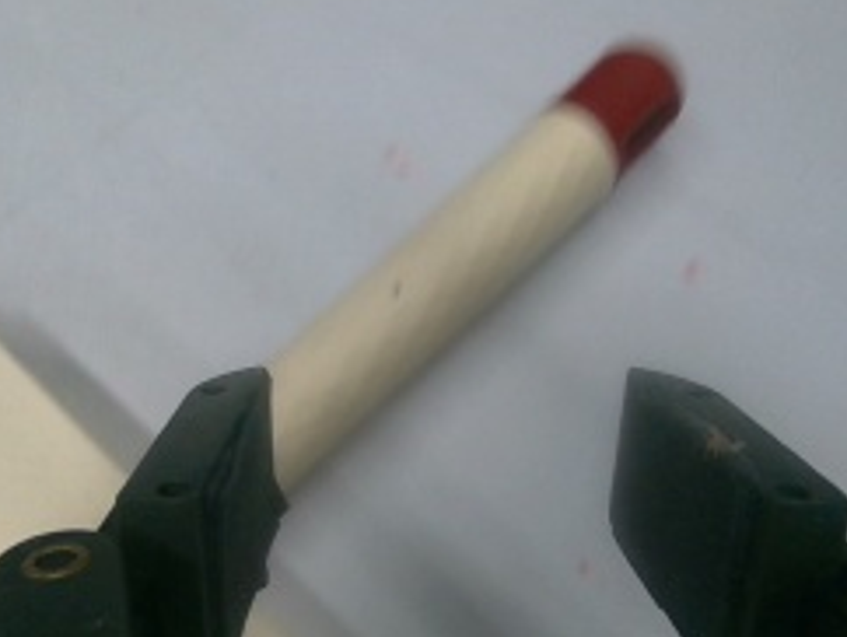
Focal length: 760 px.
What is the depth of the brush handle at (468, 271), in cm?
15.8
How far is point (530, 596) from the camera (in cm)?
14.4
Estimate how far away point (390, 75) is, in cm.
19.8
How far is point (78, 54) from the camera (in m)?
0.205
